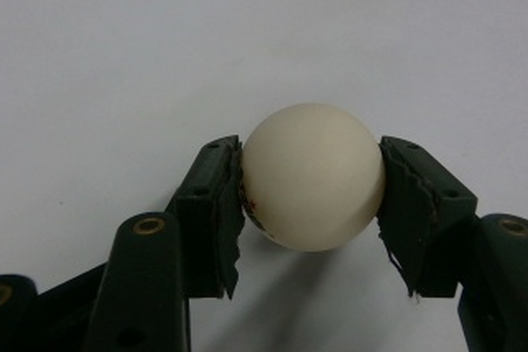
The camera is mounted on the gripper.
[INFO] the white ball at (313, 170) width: 1.4 inches.
